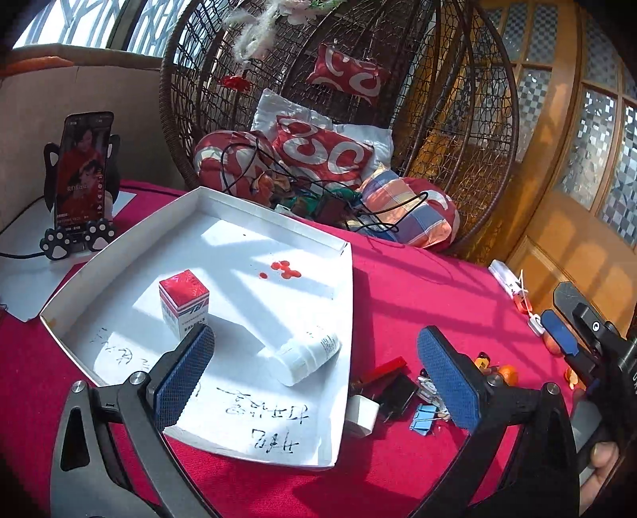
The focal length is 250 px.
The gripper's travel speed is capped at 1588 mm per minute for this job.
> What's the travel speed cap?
1588 mm per minute
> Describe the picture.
Black gripper jaws with blue pads reach over a cloth-covered table with a shallow tray of small items, a phone on a stand and assorted clutter, with a cushioned wicker chair behind.
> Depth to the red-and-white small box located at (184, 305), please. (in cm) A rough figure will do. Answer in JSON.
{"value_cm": 16}
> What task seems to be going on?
A gripper seems to be about to handle or sort the small items in the tray.
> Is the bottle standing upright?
No, it's lying on its side.
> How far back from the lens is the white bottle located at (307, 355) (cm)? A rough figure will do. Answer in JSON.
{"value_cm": 19}
